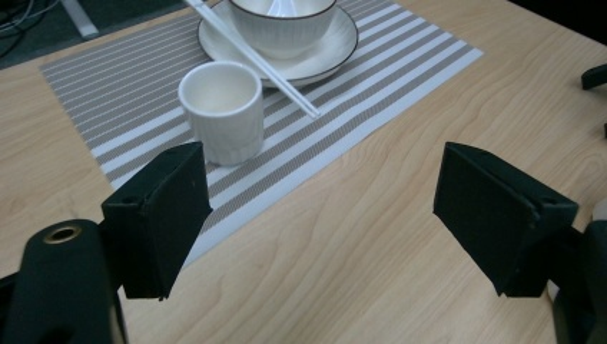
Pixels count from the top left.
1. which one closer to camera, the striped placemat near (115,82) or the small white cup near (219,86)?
It looks like the small white cup is nearer.
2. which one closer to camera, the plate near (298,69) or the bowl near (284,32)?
It looks like the bowl is nearer.
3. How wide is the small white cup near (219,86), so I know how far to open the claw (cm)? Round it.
6 centimeters
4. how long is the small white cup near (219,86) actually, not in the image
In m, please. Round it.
Around 0.09 meters, longest side.
